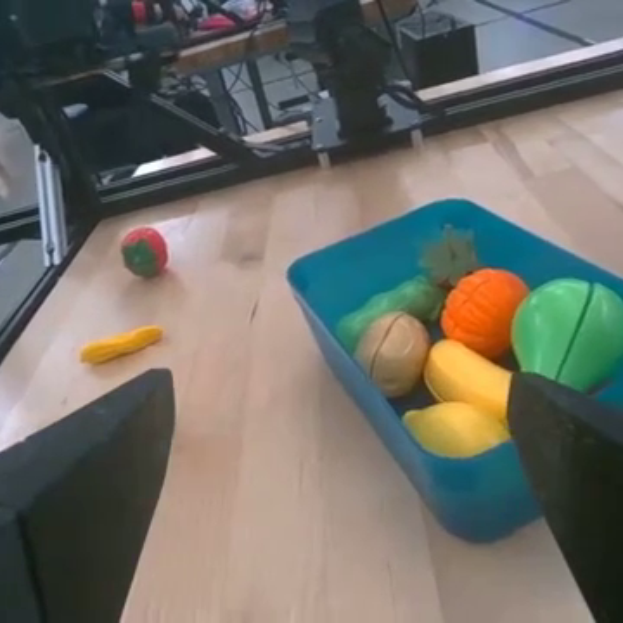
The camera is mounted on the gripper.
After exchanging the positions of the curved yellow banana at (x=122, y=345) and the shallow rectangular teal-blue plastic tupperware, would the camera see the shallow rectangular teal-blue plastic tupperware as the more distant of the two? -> yes
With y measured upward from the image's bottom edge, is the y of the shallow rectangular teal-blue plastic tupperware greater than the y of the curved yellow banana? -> no
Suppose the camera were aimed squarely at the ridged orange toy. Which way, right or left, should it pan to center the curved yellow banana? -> left
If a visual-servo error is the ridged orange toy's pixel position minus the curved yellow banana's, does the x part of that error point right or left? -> right
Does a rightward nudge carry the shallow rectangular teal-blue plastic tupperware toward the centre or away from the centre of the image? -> away from the centre
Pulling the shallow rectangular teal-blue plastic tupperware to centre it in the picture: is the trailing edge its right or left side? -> right
